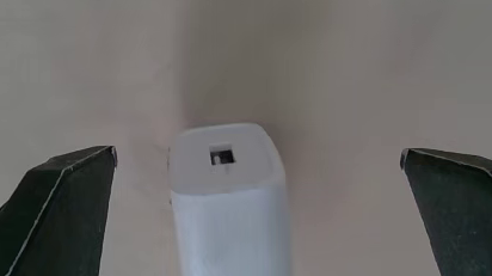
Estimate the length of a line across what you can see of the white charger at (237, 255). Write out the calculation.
True size ~ 2.5 cm
Edges: (180, 262), (290, 250)
Size in the image = sqrt((290 - 180)**2 + (262 - 250)**2) = 111 px
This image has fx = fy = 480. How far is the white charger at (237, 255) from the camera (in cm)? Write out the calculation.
Depth = focal length * true size / size in the image = 480 * 2.5 / 111 = 10.8 cm
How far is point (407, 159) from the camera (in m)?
0.104
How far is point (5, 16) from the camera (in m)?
0.109
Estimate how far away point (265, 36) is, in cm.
11.8
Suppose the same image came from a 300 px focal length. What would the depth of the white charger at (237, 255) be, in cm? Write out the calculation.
Depth = focal length * true size / size in the image = 300 * 2.5 / 111 = 6.8 cm
